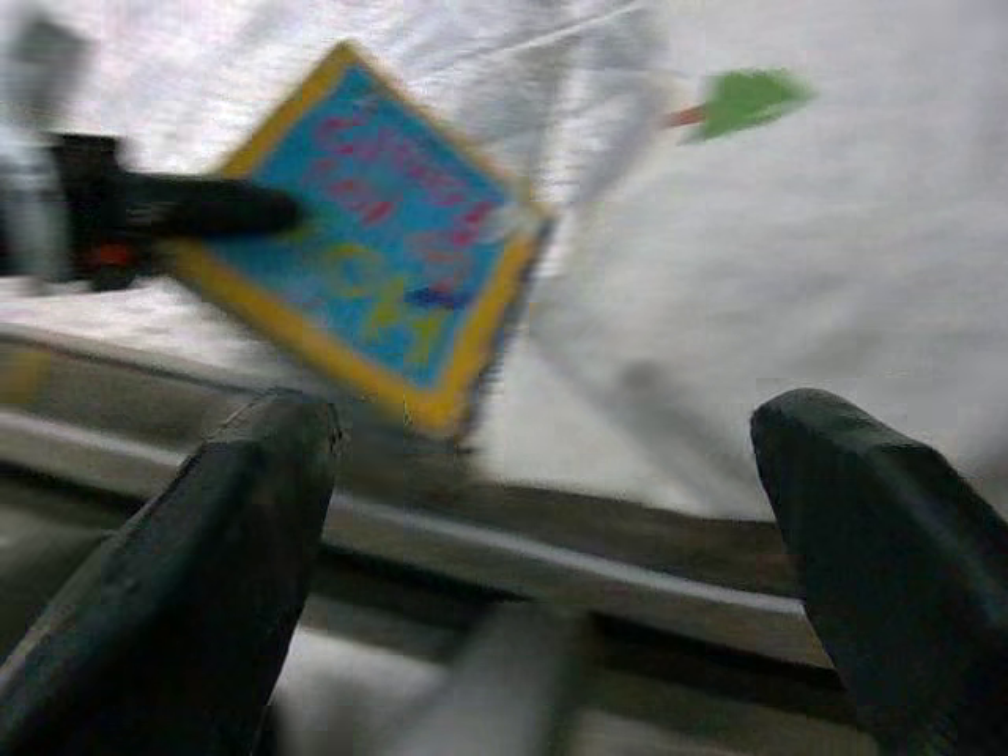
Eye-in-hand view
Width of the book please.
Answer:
About 159mm.
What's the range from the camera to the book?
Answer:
About 328mm.
